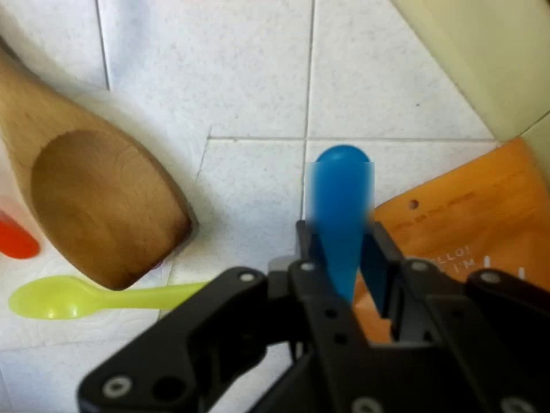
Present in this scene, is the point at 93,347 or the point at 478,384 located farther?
the point at 93,347

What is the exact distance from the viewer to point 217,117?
0.233 meters

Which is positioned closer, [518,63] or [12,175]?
[518,63]

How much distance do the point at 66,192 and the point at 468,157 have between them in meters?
0.221

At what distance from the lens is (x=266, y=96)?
0.749 ft

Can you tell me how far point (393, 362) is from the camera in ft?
0.299

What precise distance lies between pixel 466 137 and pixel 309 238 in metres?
0.137

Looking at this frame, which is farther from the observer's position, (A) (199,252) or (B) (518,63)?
(A) (199,252)

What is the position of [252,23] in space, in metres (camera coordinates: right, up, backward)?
(-0.012, 0.093, -0.213)

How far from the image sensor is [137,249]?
232mm

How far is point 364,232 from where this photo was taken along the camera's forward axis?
166mm

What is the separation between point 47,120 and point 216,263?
0.418 ft

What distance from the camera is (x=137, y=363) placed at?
0.086m

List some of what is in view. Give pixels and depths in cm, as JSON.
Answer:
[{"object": "orange bag", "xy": [476, 223], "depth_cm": 24.6}, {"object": "wooden spoon", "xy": [103, 195], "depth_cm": 22.6}]

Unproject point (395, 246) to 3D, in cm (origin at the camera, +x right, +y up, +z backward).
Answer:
(4.1, -1.4, -14.6)

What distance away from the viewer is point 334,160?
0.157 m

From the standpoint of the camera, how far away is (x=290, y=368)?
91mm

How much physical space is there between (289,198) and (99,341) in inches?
6.60
